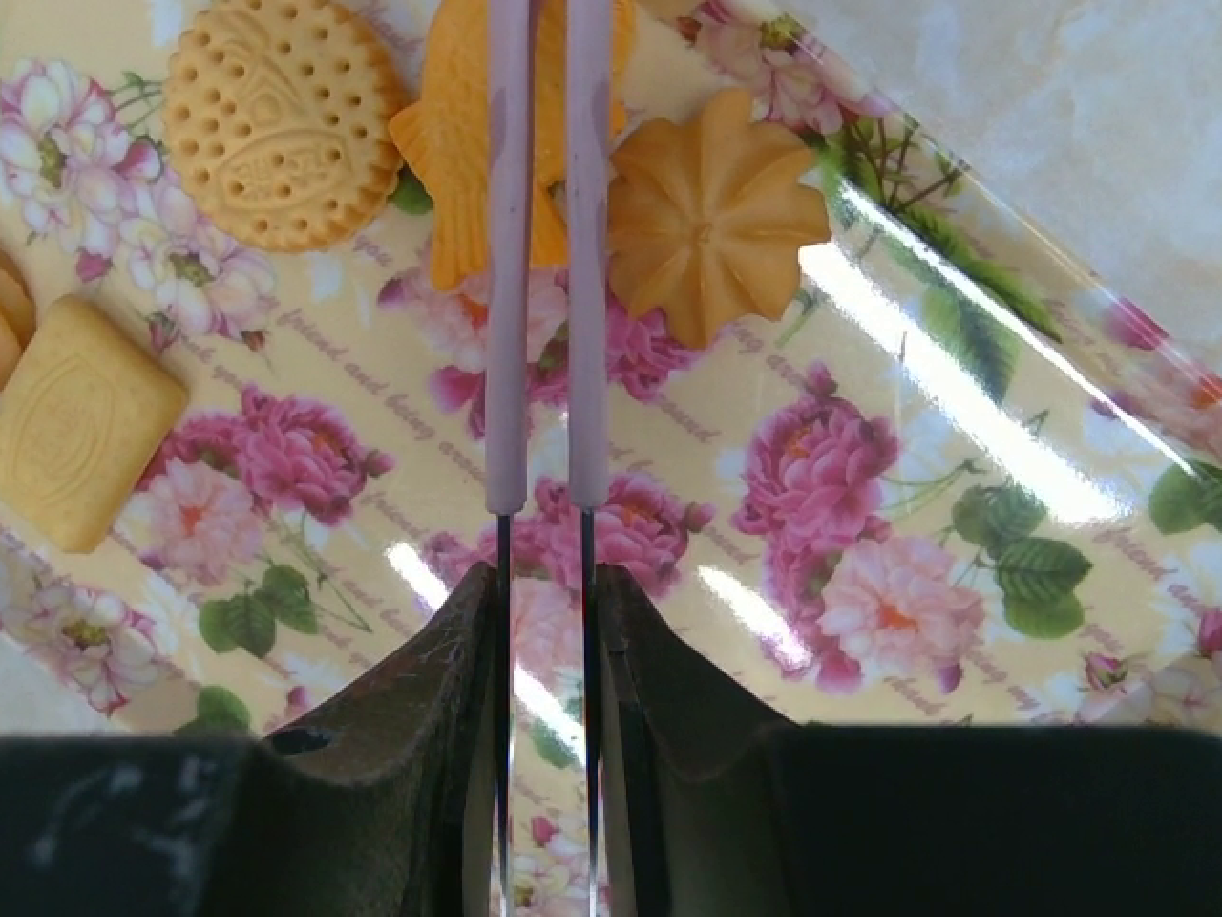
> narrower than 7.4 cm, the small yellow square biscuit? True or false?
True
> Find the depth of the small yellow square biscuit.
Approx. 18.2 cm
